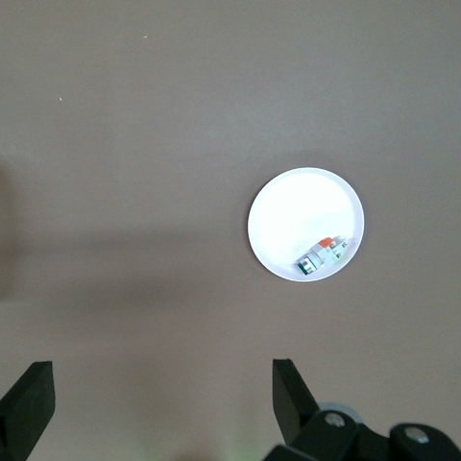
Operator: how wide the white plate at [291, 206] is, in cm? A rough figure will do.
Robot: 19
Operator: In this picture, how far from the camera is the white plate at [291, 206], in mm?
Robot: 600
